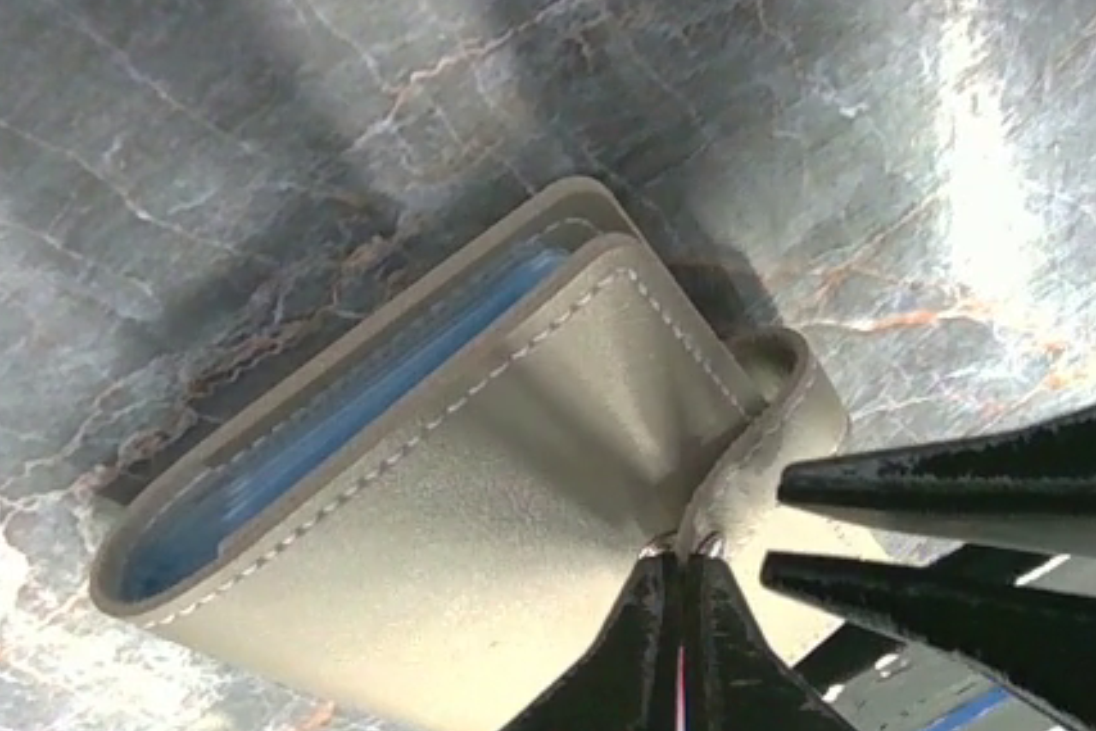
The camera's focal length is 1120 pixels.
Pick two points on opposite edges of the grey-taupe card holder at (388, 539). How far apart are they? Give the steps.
Real span ≈ 7.9 cm
Opposite edges: (308, 690), (791, 334)
Span in pixels = √((791 - 308)² + (690 - 334)²) = 600 px
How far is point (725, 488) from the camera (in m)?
0.14
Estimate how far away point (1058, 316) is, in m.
0.20
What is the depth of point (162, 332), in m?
0.12
